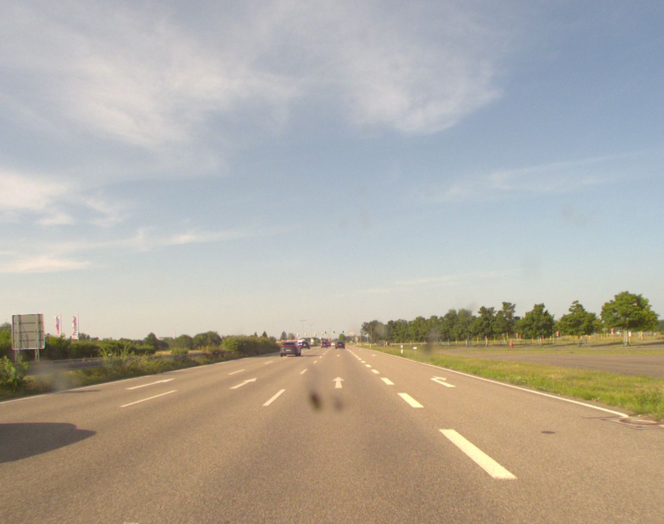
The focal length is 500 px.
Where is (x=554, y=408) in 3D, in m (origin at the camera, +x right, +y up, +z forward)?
(4.78, -3.12, 10.51)

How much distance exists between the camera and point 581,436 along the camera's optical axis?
751 cm

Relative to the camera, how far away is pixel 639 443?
274 inches

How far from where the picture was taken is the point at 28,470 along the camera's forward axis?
5.74 meters

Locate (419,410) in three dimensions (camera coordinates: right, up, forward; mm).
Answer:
(1904, -3191, 10602)

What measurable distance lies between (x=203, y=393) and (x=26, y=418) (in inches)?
210

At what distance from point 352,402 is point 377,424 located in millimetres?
3412

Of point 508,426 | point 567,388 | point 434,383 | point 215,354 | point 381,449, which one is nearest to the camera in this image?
point 381,449

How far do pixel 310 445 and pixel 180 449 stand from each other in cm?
189

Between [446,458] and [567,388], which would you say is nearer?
[446,458]

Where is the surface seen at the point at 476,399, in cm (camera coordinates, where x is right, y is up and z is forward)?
(362, -343, 1230)

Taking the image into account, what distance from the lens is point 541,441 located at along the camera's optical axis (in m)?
7.20

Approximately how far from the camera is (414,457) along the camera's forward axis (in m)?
6.18

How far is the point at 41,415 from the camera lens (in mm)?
10463

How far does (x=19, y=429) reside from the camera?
8673 mm

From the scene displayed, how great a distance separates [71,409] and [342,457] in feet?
26.5

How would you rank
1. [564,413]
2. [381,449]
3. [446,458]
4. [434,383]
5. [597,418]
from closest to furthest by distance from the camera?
[446,458] → [381,449] → [597,418] → [564,413] → [434,383]

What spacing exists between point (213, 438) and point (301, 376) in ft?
47.8

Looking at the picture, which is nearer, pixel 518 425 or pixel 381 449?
pixel 381 449

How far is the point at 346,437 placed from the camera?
7.66 m

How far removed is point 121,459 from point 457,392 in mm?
10260

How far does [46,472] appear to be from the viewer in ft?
18.7

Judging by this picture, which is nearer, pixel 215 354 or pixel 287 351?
pixel 215 354
